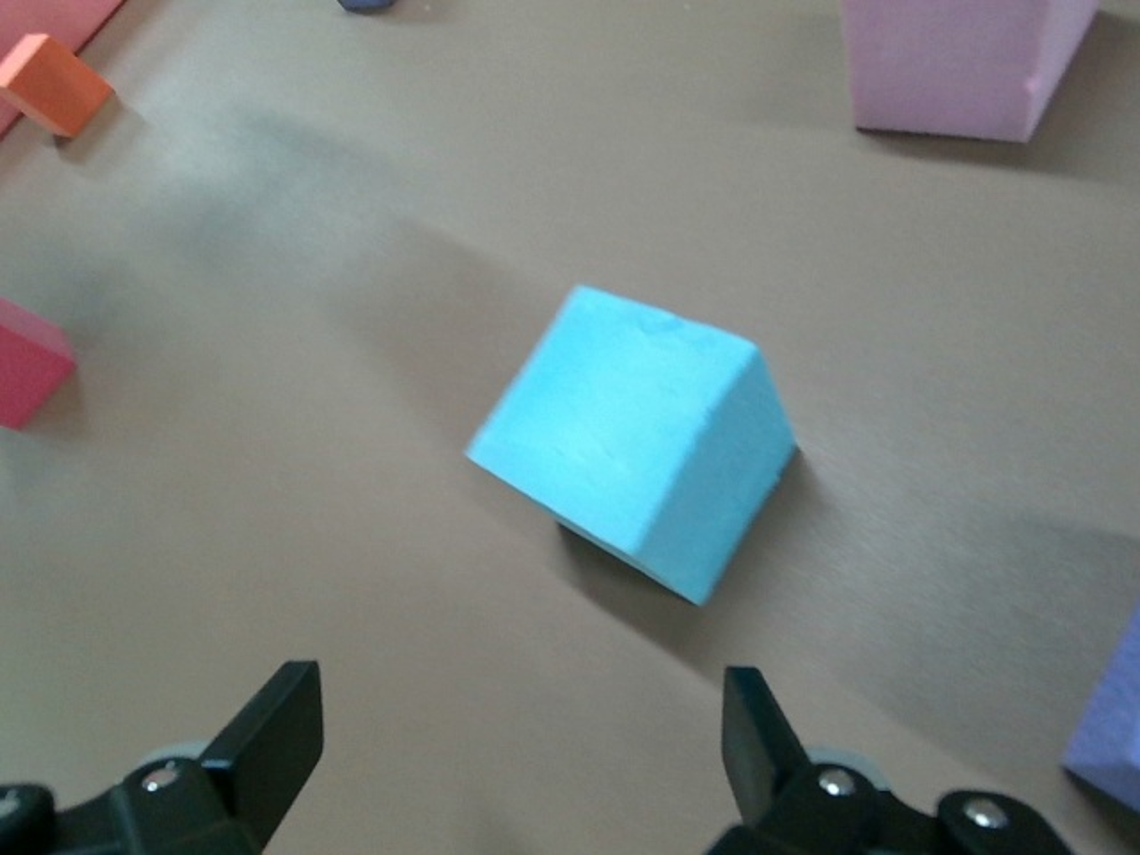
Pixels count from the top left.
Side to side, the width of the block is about 83 millimetres.
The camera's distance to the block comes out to 174 millimetres.
